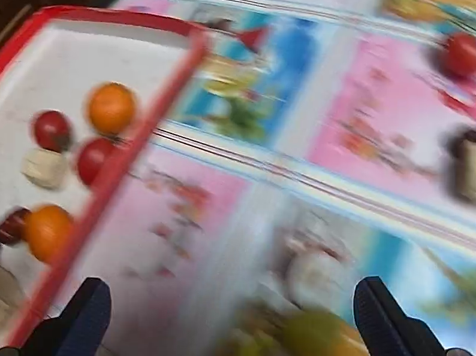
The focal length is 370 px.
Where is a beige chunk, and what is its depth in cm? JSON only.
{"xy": [42, 166], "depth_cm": 22.2}
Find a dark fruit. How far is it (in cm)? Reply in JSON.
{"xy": [53, 128], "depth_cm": 23.5}
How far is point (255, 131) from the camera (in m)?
0.226
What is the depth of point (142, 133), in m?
0.219
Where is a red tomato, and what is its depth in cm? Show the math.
Location: (96, 152)
Opposite edges: (79, 177), (106, 137)
Apparent size = √((106 - 79)² + (177 - 137)²) = 48 px
Real size ≈ 3.0 cm
Depth = focal length × real size / apparent size = 370 × 3.0 / 48 = 23.1 cm
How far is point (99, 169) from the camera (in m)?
0.212
